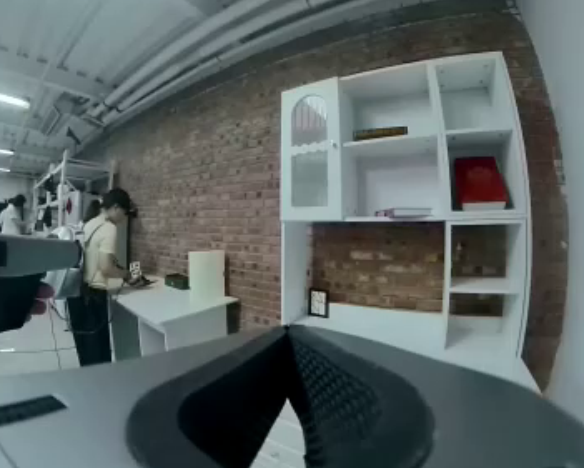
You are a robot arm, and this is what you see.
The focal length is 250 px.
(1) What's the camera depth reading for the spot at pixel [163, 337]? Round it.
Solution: About 1.5 m from the camera.
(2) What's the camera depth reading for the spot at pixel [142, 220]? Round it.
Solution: About 2.4 m from the camera.
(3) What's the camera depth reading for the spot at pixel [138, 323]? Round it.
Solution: About 1.4 m from the camera.
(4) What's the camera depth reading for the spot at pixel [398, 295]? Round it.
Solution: About 1.2 m from the camera.
